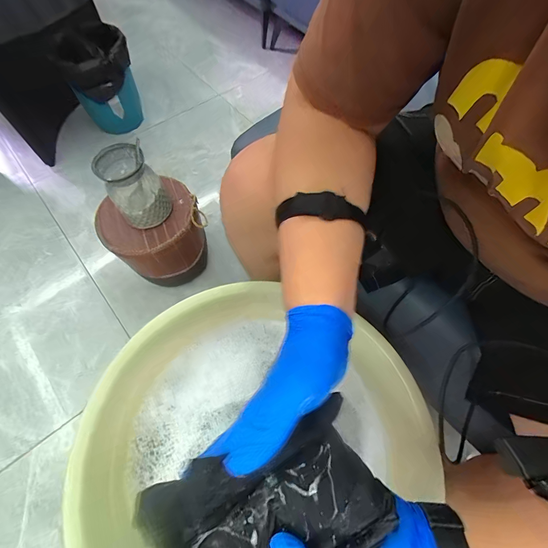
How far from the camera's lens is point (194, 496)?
0.718 feet

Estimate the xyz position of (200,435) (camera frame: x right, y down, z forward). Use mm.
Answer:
(-104, 228, 427)

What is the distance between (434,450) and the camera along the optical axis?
37.2cm

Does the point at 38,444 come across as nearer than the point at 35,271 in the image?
Yes

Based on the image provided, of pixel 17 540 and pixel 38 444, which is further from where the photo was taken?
pixel 38 444

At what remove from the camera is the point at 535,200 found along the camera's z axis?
0.238 meters

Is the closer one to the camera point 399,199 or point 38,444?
point 399,199

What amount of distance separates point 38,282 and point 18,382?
356mm

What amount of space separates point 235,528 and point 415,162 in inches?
18.03

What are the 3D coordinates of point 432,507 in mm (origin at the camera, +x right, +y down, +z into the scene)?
(129, 189, 245)

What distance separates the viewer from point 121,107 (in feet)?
5.860

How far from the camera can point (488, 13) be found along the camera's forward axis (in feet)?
0.615

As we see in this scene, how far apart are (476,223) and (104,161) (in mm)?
771

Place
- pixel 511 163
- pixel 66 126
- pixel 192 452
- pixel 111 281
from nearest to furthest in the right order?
pixel 511 163 < pixel 192 452 < pixel 111 281 < pixel 66 126

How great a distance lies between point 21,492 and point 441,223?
1074 mm

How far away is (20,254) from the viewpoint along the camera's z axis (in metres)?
1.029

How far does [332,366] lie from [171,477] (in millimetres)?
308

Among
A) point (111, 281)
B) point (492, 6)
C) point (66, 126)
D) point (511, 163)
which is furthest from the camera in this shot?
point (66, 126)

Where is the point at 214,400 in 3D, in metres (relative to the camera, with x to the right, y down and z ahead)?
(-0.087, 0.187, 0.447)

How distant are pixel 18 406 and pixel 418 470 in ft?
3.219

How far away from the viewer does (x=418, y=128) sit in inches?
15.94

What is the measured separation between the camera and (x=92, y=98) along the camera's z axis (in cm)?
151.1

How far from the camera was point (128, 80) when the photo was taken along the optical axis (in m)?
1.633
